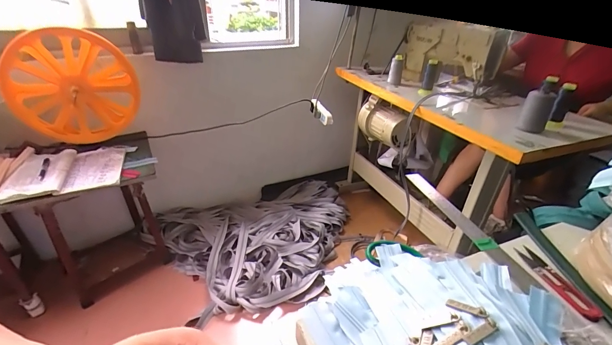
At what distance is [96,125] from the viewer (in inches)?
39.83

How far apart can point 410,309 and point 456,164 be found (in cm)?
131.7

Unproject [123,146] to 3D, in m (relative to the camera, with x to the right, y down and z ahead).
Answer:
(-0.642, -0.090, 1.089)

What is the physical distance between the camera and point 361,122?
1.494 metres

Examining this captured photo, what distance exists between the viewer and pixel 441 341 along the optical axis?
284 millimetres

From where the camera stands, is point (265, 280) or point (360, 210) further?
point (360, 210)

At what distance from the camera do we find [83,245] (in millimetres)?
1288

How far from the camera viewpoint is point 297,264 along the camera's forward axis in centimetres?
131.3

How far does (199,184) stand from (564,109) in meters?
1.573

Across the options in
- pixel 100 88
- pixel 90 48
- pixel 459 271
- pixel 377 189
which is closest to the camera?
pixel 459 271

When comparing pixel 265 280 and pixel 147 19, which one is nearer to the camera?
pixel 147 19

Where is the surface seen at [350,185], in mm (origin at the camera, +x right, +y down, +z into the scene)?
(258, 75, 1792)

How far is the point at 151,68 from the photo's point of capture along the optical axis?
1.093 meters

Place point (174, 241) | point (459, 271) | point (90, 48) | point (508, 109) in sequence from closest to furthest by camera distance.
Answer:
point (459, 271)
point (90, 48)
point (508, 109)
point (174, 241)

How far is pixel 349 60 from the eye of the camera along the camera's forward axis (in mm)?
1985

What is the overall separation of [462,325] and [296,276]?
103.2 cm

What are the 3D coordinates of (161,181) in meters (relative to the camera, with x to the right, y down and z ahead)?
(-0.759, 0.046, 1.634)

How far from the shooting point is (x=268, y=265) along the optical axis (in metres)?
1.299

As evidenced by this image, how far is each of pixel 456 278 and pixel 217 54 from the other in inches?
47.56

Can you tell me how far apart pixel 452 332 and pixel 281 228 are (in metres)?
1.141

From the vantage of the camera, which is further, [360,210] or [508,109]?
[360,210]

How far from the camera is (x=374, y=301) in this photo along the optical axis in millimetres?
366

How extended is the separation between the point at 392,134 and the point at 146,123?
1.035 metres
